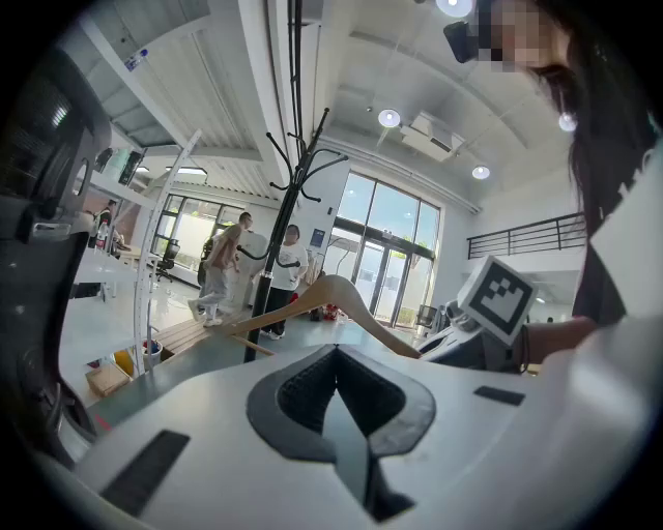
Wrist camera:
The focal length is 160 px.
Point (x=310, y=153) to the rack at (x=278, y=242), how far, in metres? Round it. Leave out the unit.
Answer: 0.44
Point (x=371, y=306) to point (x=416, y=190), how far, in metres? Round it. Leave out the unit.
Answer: 4.07
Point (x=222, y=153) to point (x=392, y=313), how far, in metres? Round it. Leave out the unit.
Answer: 5.68
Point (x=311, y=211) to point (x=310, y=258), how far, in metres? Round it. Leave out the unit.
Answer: 1.30
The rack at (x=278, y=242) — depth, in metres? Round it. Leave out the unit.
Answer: 0.60
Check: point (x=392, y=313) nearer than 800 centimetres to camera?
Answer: yes
